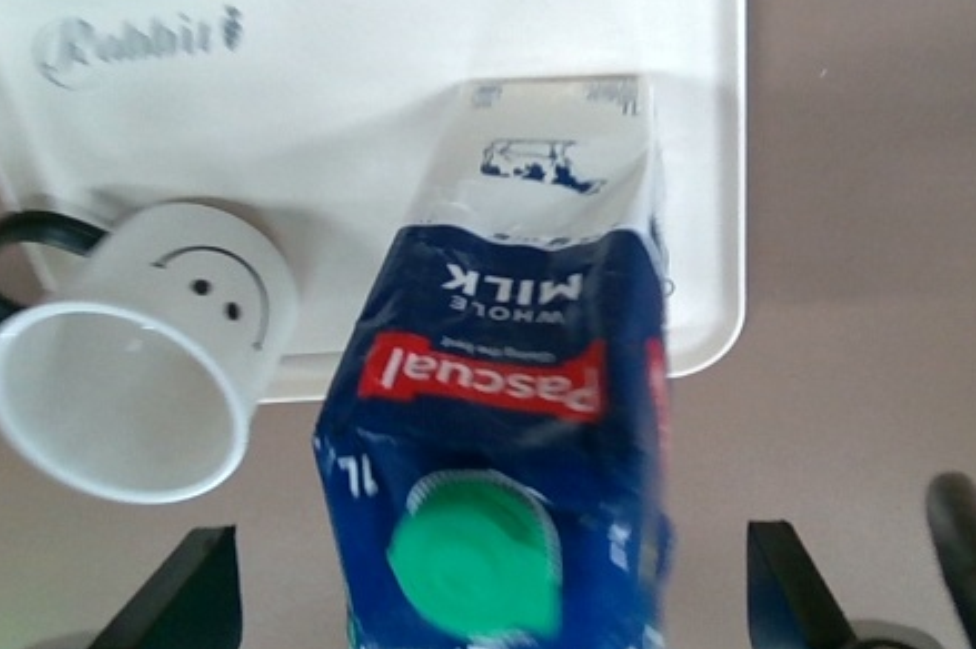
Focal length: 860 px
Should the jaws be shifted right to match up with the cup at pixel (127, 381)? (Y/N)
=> N
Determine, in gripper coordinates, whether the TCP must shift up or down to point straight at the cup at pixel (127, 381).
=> down
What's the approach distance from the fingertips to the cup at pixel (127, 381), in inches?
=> ~7.8 inches
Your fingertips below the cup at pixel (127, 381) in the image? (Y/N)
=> Y
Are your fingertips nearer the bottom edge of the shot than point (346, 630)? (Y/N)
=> N
